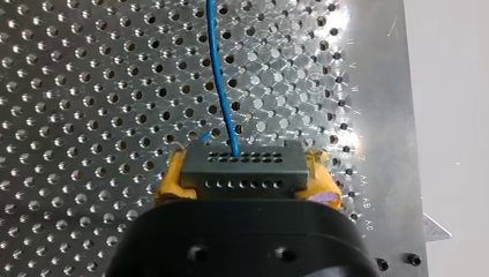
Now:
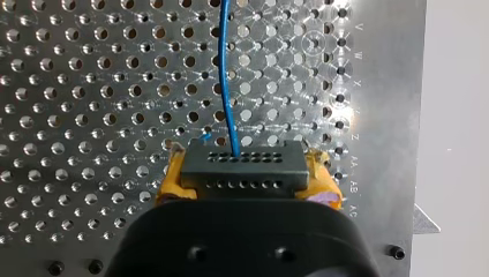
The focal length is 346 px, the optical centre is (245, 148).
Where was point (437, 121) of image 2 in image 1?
[432, 137]
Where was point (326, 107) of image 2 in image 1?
[333, 135]
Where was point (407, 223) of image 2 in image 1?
[419, 231]
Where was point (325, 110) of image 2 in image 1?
[332, 137]
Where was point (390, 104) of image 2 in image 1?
[388, 127]
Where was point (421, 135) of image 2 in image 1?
[420, 151]
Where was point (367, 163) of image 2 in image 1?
[375, 180]
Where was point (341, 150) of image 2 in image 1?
[351, 171]
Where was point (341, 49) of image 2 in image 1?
[340, 85]
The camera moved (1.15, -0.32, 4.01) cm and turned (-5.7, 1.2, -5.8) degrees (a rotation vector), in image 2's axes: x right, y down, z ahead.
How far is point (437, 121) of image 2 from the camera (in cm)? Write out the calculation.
Same point in image 1: (432, 137)
Lens distortion: small
With the camera's turn undone = (432, 137) rotated by (5.7, -1.2, 5.8) degrees = (426, 121)
Disparity in x = 426 - 437 = -11 px
Pixels from centre = 426 - 245 = 181 px
Depth = (focal length · move right - pixels from centre · move ahead) / disparity = (346 · 1.15 - 181 · 4.01) / (-11) = (397.9 - 725.81) / (-11) = -327.91 / (-11) = 29.8 cm
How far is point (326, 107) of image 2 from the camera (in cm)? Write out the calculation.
Same point in image 1: (333, 135)
Lens distortion: small
With the camera's turn undone = (333, 135) rotated by (5.7, -1.2, 5.8) degrees = (329, 109)
Disparity in x = 329 - 326 = 3 px, too small to triangulate
Depth ≈ 27.2 cm
